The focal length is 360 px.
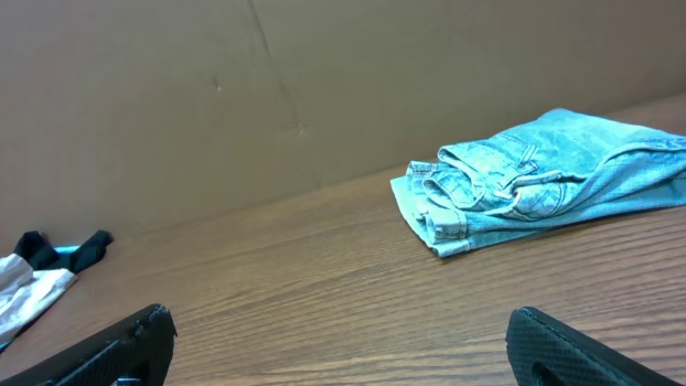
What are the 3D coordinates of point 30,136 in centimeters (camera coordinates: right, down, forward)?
(-55.6, -10.1, 62.4)

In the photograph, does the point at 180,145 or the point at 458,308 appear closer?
the point at 458,308

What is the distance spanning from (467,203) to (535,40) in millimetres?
298

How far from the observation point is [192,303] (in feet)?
1.486

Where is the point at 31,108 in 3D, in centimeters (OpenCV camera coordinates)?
(-53.0, -14.4, 59.7)

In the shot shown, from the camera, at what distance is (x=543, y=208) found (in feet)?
1.142

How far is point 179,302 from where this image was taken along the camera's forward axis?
46.5 cm

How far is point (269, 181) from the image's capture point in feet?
2.138

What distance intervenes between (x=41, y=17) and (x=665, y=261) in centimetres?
81.3

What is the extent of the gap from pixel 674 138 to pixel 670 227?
0.341 feet

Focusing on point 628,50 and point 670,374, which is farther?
point 628,50

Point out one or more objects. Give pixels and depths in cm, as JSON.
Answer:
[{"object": "brown wall", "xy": [267, 85], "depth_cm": 56.3}]

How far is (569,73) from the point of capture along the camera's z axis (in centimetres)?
54.0

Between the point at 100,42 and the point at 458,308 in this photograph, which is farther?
the point at 100,42

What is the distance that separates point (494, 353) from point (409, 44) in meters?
0.426

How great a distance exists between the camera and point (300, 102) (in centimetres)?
57.5

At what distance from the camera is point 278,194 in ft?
2.182

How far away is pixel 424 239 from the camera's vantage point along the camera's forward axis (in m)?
0.412
